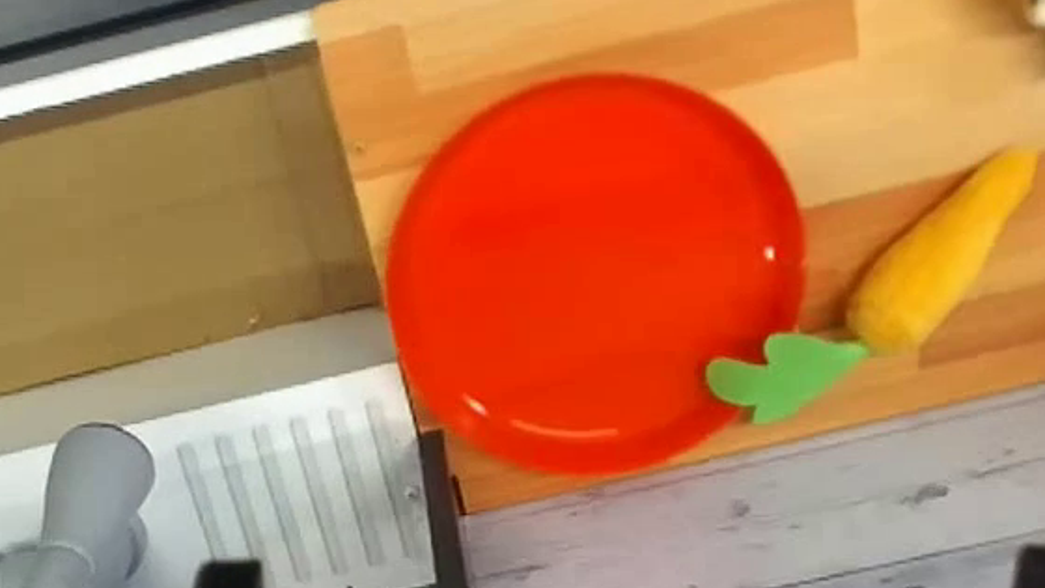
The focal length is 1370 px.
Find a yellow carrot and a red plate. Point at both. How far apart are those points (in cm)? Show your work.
Yellow carrot: at (928, 267), depth ~ 58.1 cm
Red plate: at (598, 230), depth ~ 59.3 cm
Difference across the image ~ 14.0 cm
Depth difference = 59.3 - 58.1 = 1.2 cm
Total distance = sqrt(difference across the image**2 + depth difference**2) = sqrt(14.0**2 + 1.2**2) = 14.1 cm
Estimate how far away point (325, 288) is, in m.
0.711
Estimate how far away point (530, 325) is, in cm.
61.0
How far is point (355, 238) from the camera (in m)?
0.699
